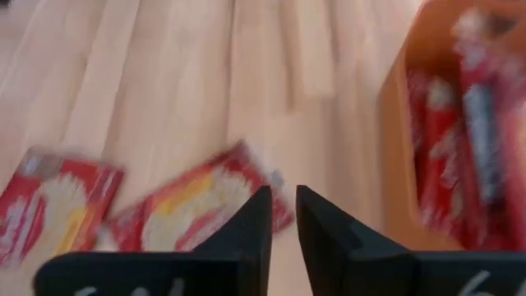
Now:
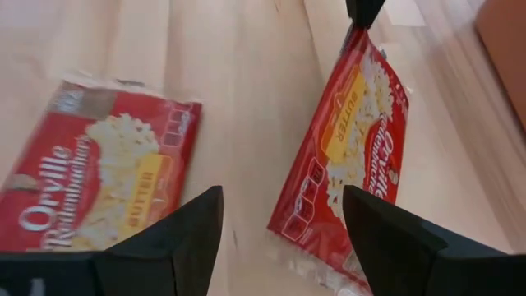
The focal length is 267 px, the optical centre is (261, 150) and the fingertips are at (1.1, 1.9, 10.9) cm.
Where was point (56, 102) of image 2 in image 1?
[23, 165]
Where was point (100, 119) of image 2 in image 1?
[50, 180]
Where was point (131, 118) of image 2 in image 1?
[70, 179]
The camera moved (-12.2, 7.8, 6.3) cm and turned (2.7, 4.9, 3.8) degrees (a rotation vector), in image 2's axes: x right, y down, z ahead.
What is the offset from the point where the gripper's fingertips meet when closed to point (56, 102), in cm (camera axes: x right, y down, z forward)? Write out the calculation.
In image 1: (23, 165)
Lens distortion: small
Without the rotation = (23, 165) rotated by (-2.7, -4.9, -3.8) degrees = (-21, 198)
Shift in y = 198 − 102 = 96 px
Pixels from centre = 198 − 150 = 48 px
Depth = (focal length × move down − pixels from centre × move ahead) ÷ shift = (267 × 7.8 − 48 × 6.3) ÷ 96 = (2082.6 − 302.4) ÷ 96 = 1780.2 ÷ 96 = 18.5 cm
Right of the camera ≈ -14.4 cm
Down from the camera ≈ -3.4 cm
Offset = (right, down, depth) − fingertips = (-14.4, -3.4, 18.5) − (1.1, 1.9, 10.9) = (-15.5, -5.3, 7.6) cm
Is that point where the fingertips would close? no
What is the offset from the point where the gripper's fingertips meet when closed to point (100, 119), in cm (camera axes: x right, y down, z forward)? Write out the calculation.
In image 1: (50, 180)
Lens distortion: small
Without the rotation = (50, 180) rotated by (-2.7, -4.9, -3.8) degrees = (11, 212)
Shift in y = 212 − 119 = 93 px
Pixels from centre = 212 − 150 = 62 px
Depth = (focal length × move down − pixels from centre × move ahead) ÷ shift = (267 × 7.8 − 62 × 6.3) ÷ 93 = (2082.6 − 390.6) ÷ 93 = 1692 ÷ 93 = 18.2 cm
Right of the camera = (x − centre x) × depth ÷ focal length = (100 − 261) × 18.2 ÷ 267 = -11.0 cm
Down from the camera = (y − centre y) × depth ÷ focal length = (119 − 150) × 18.2 ÷ 267 = -2.1 cm
Offset = (right, down, depth) − fingertips = (-11.0, -2.1, 18.2) − (1.1, 1.9, 10.9) = (-12.1, -4.0, 7.3) cm
Is that point where the fingertips would close? no
